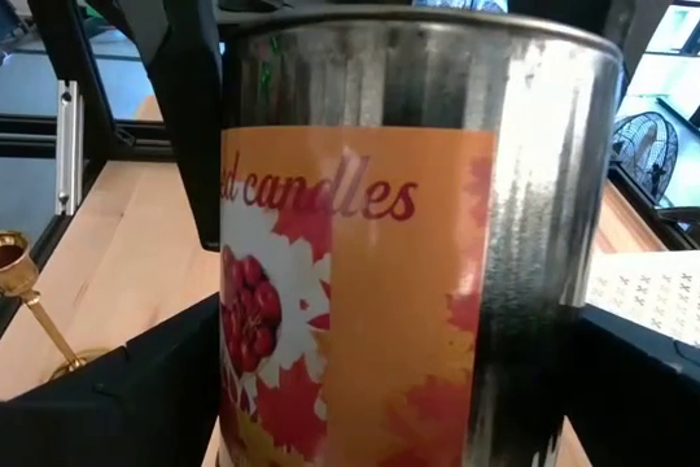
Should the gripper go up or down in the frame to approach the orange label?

up

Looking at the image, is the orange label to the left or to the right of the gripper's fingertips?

left

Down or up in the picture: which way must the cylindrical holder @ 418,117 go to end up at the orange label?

down

